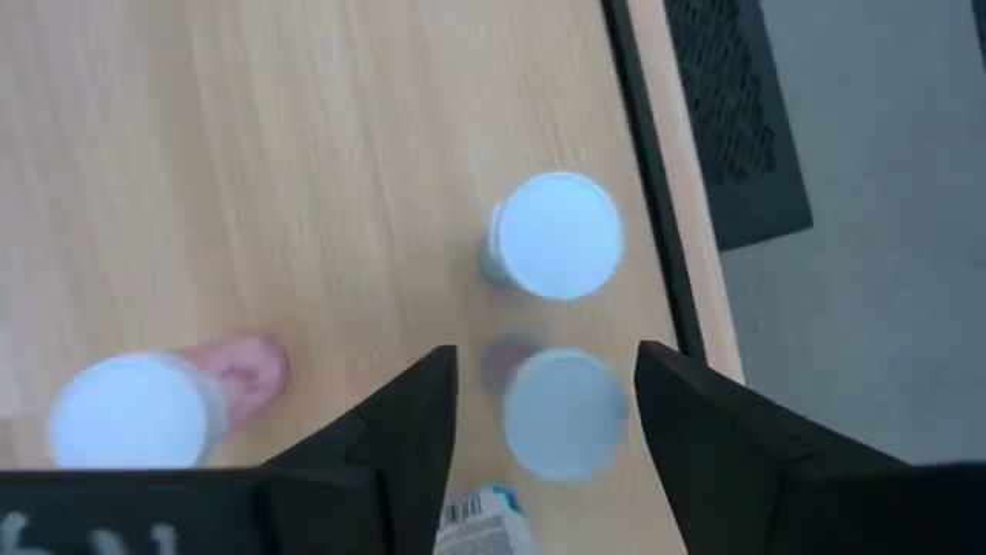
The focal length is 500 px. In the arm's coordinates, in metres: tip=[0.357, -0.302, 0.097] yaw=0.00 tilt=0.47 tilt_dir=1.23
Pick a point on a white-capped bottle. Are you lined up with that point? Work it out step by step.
White-capped bottle: pixel (566, 415)
Going straight down, the gripper lands at: (547, 365)
Gap right in the picture ≈ 0.001 m
Gap up in the picture ≈ -0.009 m
Picture right, in the arm's axes = (cos(yaw), sin(yaw)) = (cos(0.00), sin(0.00)) = (1.000, 0.000)
Picture up, in the arm's axes = (-sin(yaw), cos(yaw)) = (0.000, 1.000)
Move = gap right × picture right + gap up × picture up = 0.001 × (1.000, 0.000) + (-0.009) × (0.000, 1.000) = (0.001, -0.009) m
New position = tip + move = (0.357, -0.302) + (0.001, -0.009) = (0.358, -0.311) m
Distance to move = √(0.001² + (-0.009)²) = 0.009 m
Lined up (within 0.02 m)? 0.009 < 0.02, so yes
